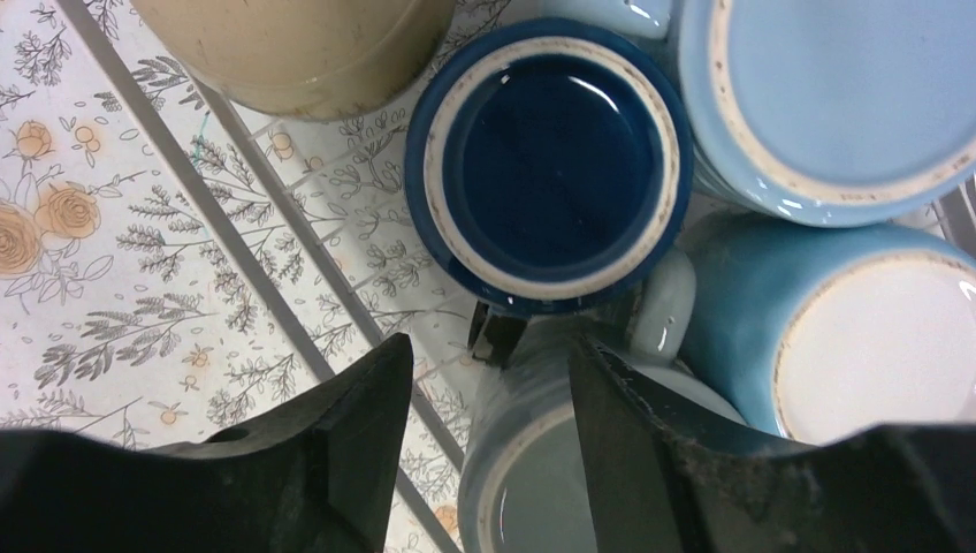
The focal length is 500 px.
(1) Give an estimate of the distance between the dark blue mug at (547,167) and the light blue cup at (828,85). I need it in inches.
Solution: 3.0 inches
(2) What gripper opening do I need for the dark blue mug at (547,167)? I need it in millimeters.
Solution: 79 millimeters
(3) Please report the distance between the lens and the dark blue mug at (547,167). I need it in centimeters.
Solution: 13.6 centimeters
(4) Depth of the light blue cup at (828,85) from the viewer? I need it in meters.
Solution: 0.131 meters
